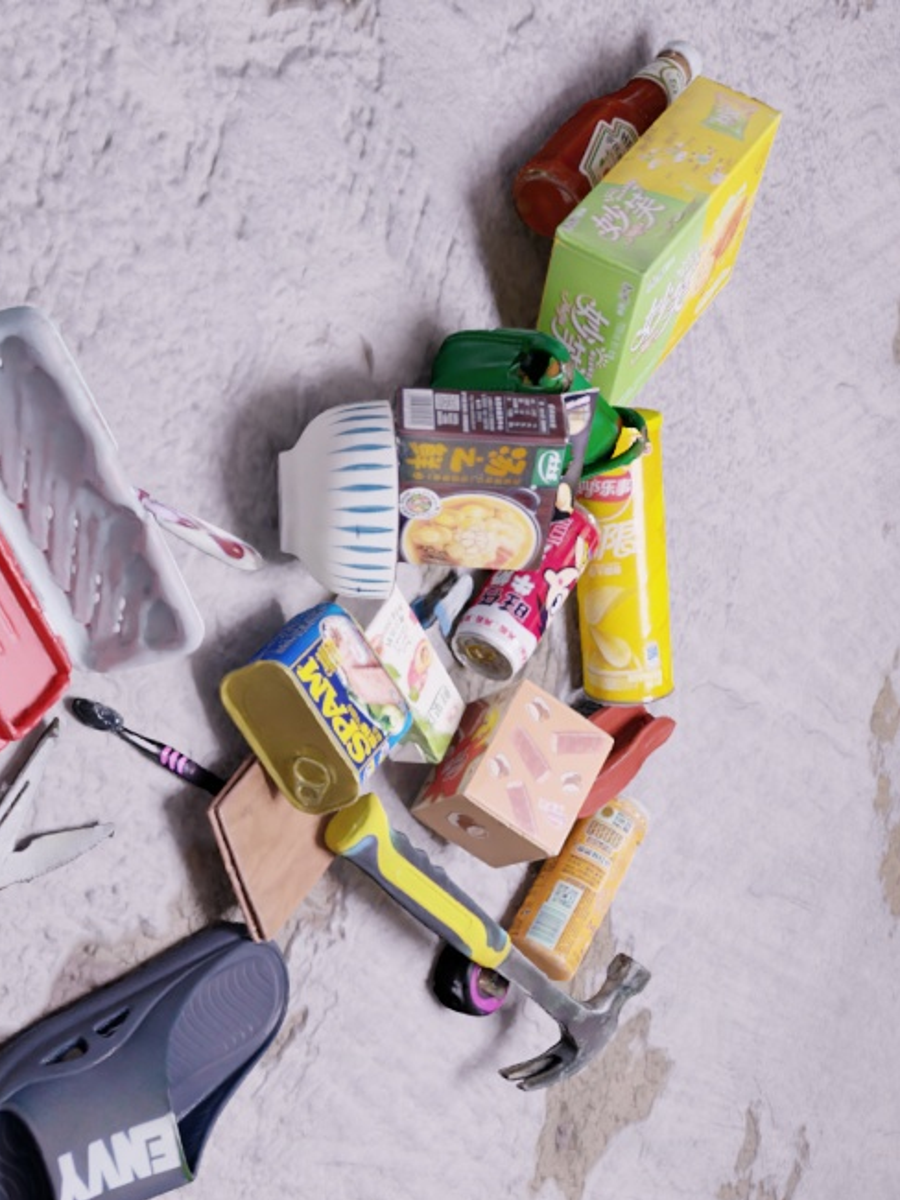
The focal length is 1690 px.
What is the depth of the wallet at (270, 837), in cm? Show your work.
Opposite edges: (208, 805), (310, 892)
Real size across the line of sight ≈ 8.1 cm
Size in the image = sqrt((310 - 208)^2 + (892 - 805)^2) = 134 px
Depth = focal length * real size / size in the image = 1690 * 8.1 / 134 = 102.2 cm
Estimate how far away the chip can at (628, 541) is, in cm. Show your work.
Opposite edges: (634, 410), (645, 703)
Real size across the line of sight ≈ 21.7 cm
Size in the image = sqrt((645 - 634)^2 + (703 - 410)^2) = 293 px
Depth = focal length * real size / size in the image = 1690 * 21.7 / 293 = 125.2 cm
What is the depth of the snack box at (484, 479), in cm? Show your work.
Opposite edges: (396, 472), (581, 472)
Real size across the line of sight ≈ 11.5 cm
Size in the image = 581 - 396 = 185 px
Depth = focal length * real size / size in the image = 1690 * 11.5 / 185 = 105.1 cm
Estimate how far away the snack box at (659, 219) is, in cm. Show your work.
Opposite edges: (778, 110), (575, 369)
Real size across the line of sight ≈ 22.8 cm
Size in the image = sqrt((778 - 575)^2 + (369 - 110)^2) = 329 px
Depth = focal length * real size / size in the image = 1690 * 22.8 / 329 = 117.1 cm
